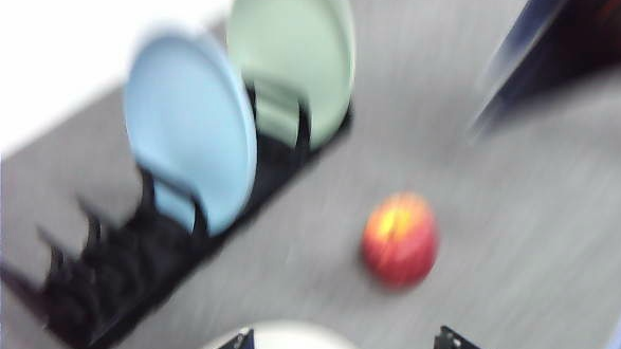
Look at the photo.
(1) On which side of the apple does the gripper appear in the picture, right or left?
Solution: left
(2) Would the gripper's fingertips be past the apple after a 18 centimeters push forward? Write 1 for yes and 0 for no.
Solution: 0
